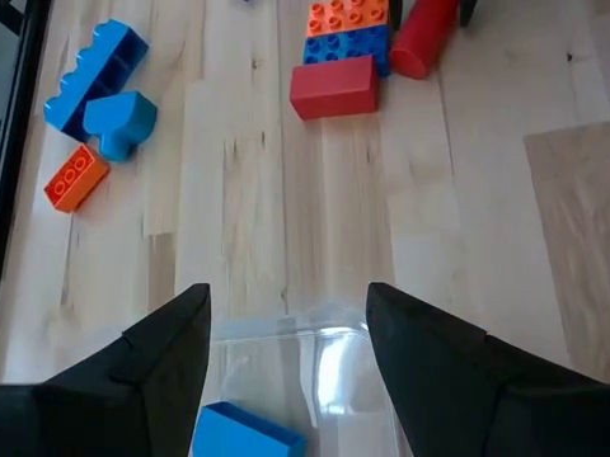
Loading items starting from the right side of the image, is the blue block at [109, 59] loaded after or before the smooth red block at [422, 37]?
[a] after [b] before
a
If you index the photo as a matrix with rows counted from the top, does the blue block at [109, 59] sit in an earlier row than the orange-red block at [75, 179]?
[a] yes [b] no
a
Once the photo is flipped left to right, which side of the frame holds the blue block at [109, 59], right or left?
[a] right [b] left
a
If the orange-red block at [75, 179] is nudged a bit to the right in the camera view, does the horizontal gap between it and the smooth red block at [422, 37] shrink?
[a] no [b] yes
b
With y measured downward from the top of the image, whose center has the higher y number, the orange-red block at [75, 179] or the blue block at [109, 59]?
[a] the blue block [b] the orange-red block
b
